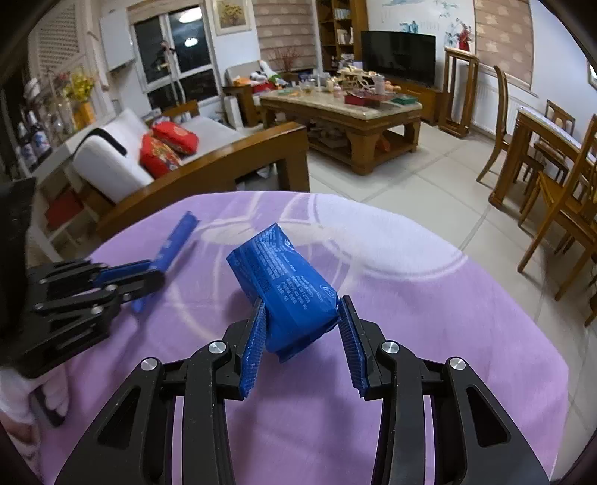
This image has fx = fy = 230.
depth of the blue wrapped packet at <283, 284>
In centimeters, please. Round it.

Close to 11 centimeters.

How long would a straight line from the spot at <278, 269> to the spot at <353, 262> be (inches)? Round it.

~3 inches

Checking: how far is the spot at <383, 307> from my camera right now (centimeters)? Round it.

About 14 centimeters.

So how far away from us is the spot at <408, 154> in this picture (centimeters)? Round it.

It's roughly 175 centimeters from the lens.

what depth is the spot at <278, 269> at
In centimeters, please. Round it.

It's 12 centimeters away.

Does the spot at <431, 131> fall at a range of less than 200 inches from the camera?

yes

